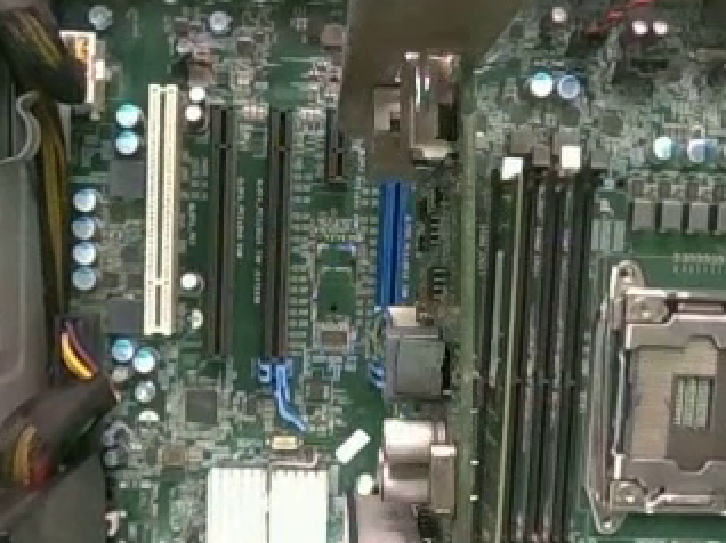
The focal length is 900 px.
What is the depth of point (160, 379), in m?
0.33
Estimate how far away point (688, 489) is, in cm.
33.7
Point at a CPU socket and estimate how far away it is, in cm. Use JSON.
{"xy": [690, 398], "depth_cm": 33.4}
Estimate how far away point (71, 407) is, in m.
0.27
